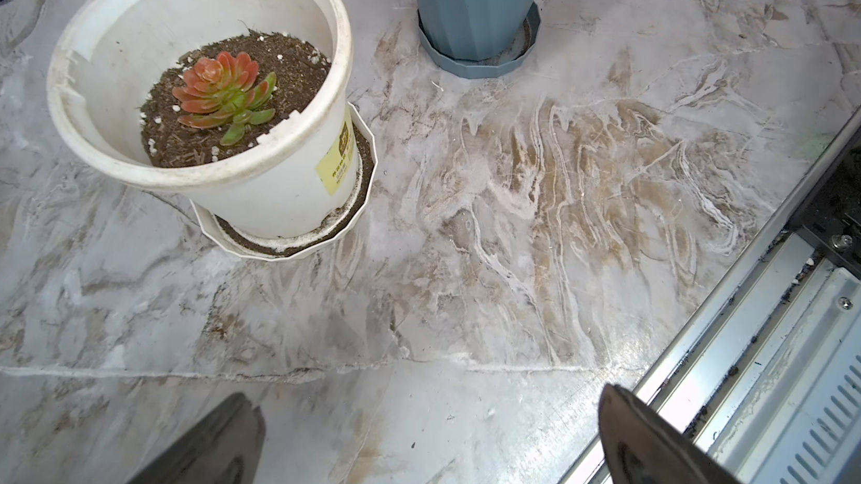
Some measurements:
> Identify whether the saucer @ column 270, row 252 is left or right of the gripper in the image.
left
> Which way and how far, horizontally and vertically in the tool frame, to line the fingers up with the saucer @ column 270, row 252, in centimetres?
left 13.5cm, down 7.6cm
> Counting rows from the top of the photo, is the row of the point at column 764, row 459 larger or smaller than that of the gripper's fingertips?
larger
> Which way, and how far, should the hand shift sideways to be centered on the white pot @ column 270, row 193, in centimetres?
left 10.2cm
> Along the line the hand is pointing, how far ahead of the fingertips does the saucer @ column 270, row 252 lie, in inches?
about 7.4in
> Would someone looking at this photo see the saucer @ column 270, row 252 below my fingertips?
no
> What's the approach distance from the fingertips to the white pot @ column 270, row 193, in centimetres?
about 14.2cm
